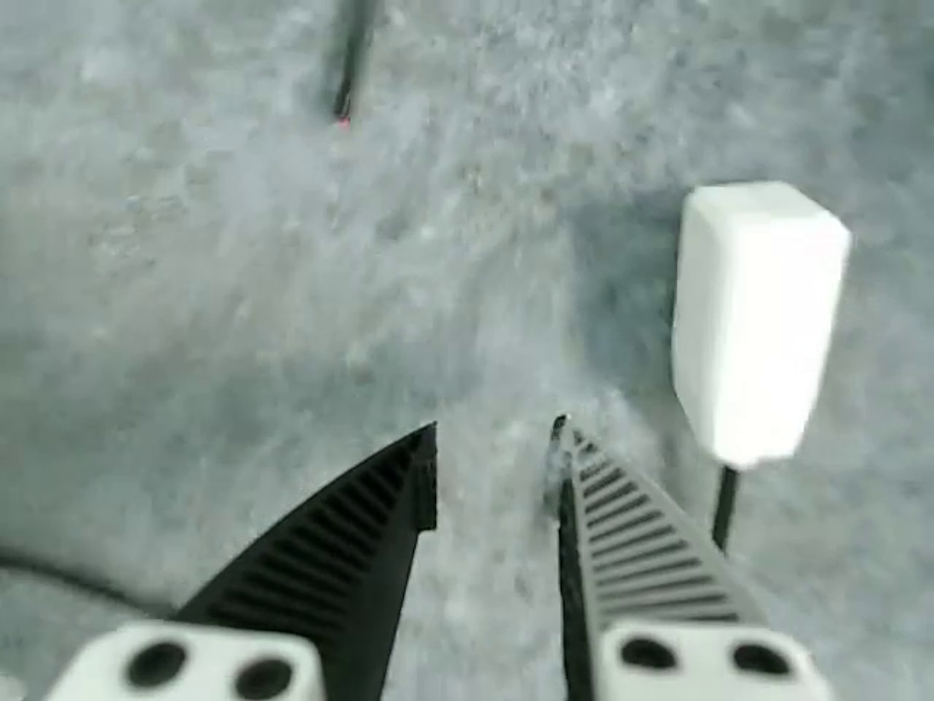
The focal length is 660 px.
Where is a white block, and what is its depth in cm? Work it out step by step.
Pixel: (759, 322)
Edge pixels: (673, 315), (831, 334)
Size in the image = sqrt((831 - 673)^2 + (334 - 315)^2) = 159 px
True size: about 3.0 cm
Distance from the camera = focal length * true size / size in the image = 660 * 3.0 / 159 = 12.5 cm
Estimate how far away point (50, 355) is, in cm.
14.9
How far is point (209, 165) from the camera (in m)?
0.13
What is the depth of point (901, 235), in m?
0.14
